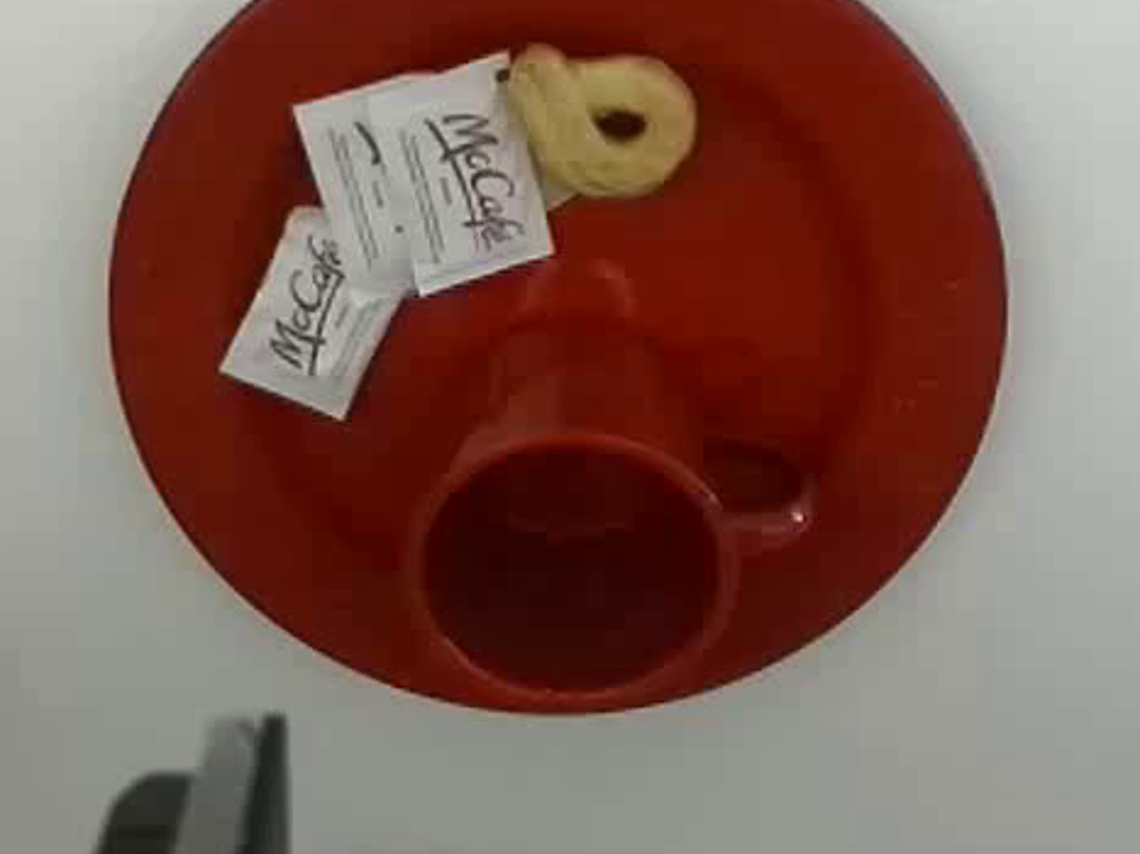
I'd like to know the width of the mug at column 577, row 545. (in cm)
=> about 8.7 cm
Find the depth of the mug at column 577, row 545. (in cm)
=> about 51.9 cm
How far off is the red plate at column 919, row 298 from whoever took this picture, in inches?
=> about 19.1 in
